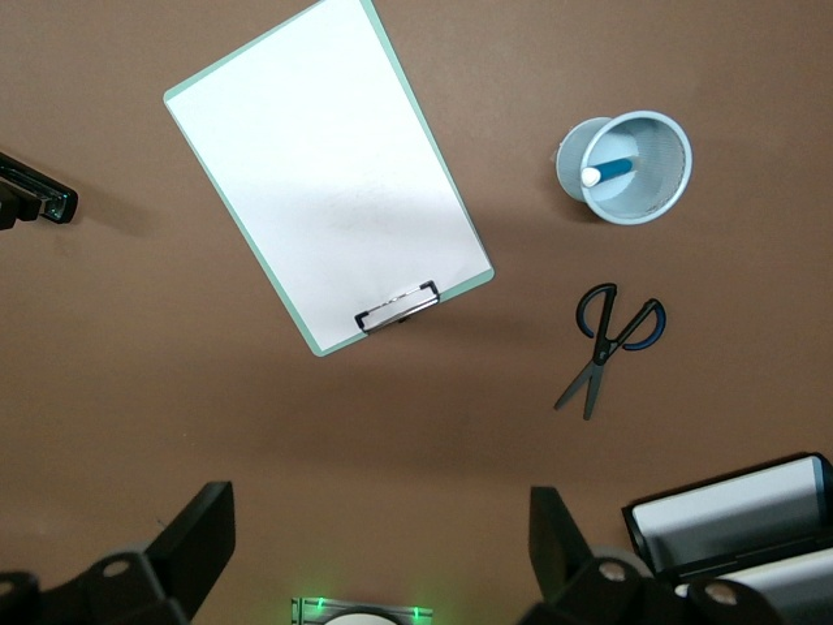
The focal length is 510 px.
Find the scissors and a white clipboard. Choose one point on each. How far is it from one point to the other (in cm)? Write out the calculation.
Scissors: at (605, 345), depth ≈ 55.8 cm
White clipboard: at (305, 126), depth ≈ 49.5 cm
Offset across the image ≈ 38.8 cm
Depth offset = 55.8 - 49.5 = 6.3 cm
Total distance = √(offset across the image² + depth offset²) = √(38.8² + 6.3²) = 39.3 cm
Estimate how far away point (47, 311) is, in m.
0.567
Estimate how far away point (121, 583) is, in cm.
10.0
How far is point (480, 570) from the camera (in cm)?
66.7
